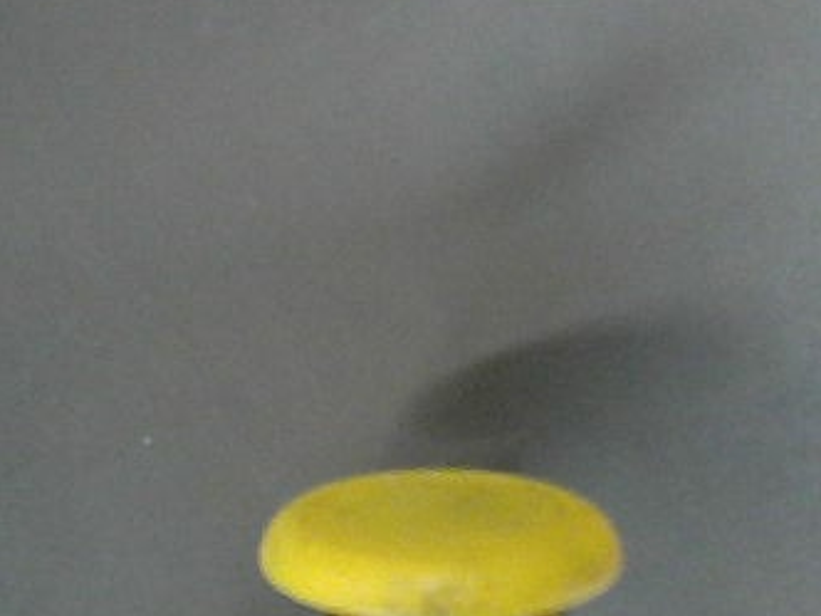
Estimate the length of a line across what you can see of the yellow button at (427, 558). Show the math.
Real span: about 4.1 cm
Edges: (271, 581), (613, 532)
Apparent span = sqrt((613 - 271)^2 + (581 - 532)^2) = 345 px
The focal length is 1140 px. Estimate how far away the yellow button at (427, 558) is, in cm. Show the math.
Depth = focal length * real span / apparent span = 1140 * 4.1 / 345 = 13.5 cm
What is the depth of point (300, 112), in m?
0.155
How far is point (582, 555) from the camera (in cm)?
13.1
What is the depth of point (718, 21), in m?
0.157
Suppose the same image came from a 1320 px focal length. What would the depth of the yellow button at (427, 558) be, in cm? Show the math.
Depth = focal length * real span / apparent span = 1320 * 4.1 / 345 = 15.7 cm
